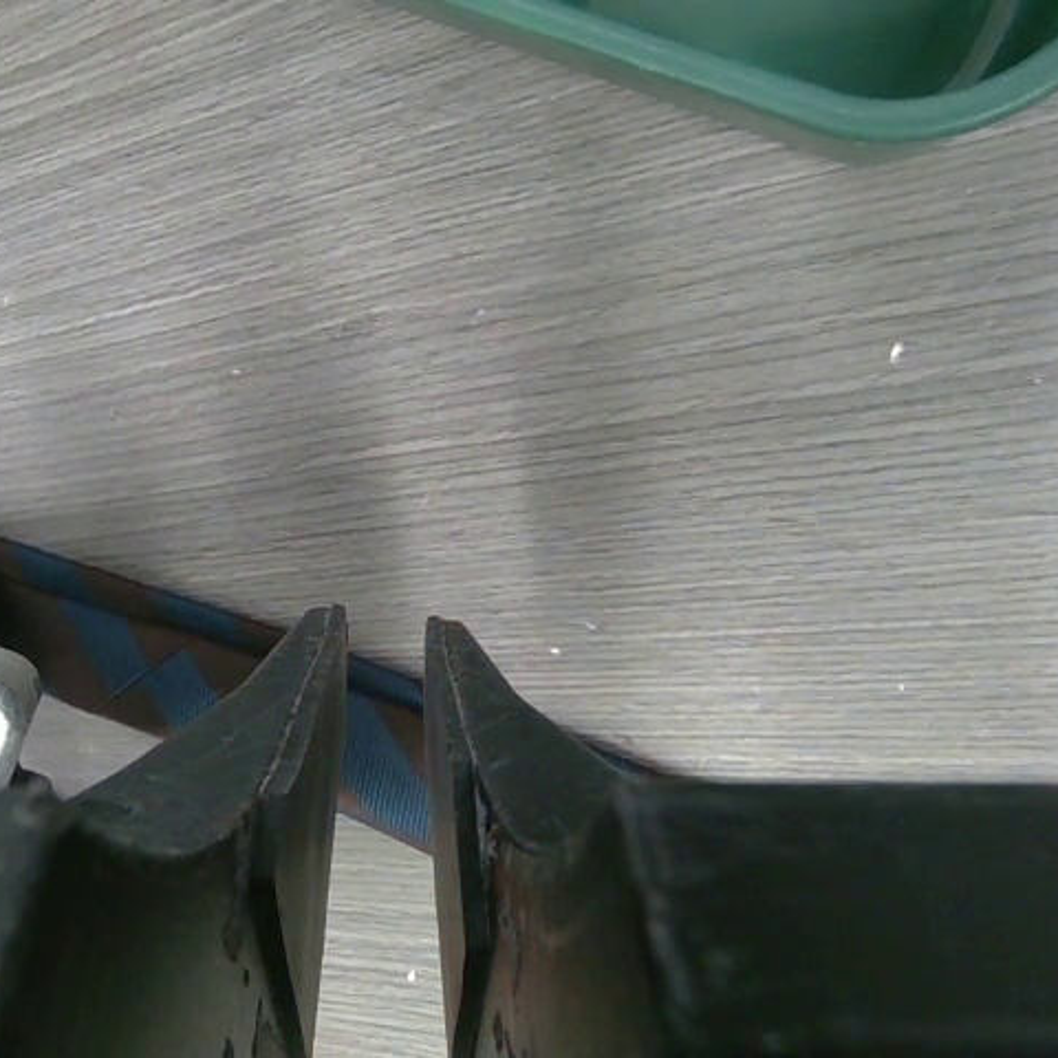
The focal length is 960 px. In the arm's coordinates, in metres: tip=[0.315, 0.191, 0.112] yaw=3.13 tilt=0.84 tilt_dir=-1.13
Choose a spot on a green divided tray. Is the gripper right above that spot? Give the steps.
Green divided tray: at (799, 89)
Where the gripper would land: (563, 548)
Error right in the image: about 0.056 m
Error up in the image: about 0.079 m
Image right, in the arm's axes = (cos(yaw), sin(yaw)) = (cos(3.13), sin(3.13)) = (-1.000, 0.012)
Image up, in the arm's axes = (-sin(yaw), cos(yaw)) = (-0.012, -1.000)
Move = error right * image right + error up * image up = 0.056 * (-1.000, 0.012) + 0.079 * (-0.012, -1.000) = (-0.057, -0.078) m
Goal = tip + move = (0.315, 0.191) + (-0.057, -0.078) = (0.258, 0.113) m
Length of the move = sqrt((-0.057)^2 + (-0.078)^2) = 0.097 m
Lined up (within 0.02 m)? 0.097 >= 0.02, so no
